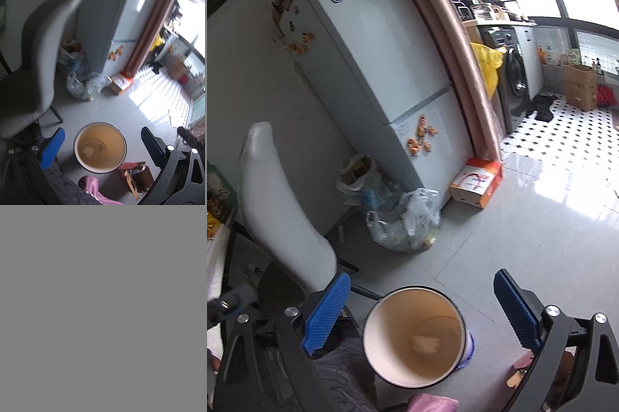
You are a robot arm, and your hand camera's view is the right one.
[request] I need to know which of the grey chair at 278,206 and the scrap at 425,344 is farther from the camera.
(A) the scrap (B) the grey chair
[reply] A
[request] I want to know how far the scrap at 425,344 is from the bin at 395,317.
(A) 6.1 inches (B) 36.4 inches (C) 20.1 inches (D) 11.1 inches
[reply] A
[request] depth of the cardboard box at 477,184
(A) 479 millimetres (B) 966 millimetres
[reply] B
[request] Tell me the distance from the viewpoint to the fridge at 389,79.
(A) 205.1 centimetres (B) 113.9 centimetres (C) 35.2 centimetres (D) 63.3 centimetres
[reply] D
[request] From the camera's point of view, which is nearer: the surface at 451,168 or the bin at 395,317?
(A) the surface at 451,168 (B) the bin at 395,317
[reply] B
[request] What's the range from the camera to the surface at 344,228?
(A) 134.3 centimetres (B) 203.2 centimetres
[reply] A
